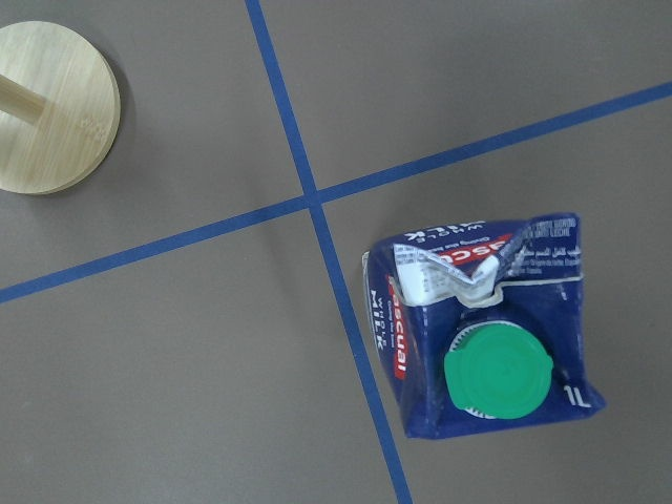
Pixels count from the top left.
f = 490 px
1. Is the spot at pixel 555,323 out past 4 inches from the camera?
Yes
2. What distance separates the spot at pixel 592,71 from the camera (inches)? A rough figure will do. Say it as you would aloud.
Fourteen inches
3. Could you work out the distance between the spot at pixel 47,174 and the spot at pixel 482,95 (inches)? A rough figure will do. Say it as you would aloud.
Thirteen inches
4. From where this photo was taken, how far away is the spot at pixel 26,318 (inches)? A rough figure will do. Say it as you would aloud.
Fourteen inches
5. Tell me the distance between the spot at pixel 26,318 and the spot at pixel 537,60. Use inches. A rough figure will do. Say it as you would aloud.
Seventeen inches
6. Estimate the distance that separates the spot at pixel 161,342 and the spot at pixel 555,323. Use inches. A rough figure will do. Say it as you would aloud.
Eleven inches
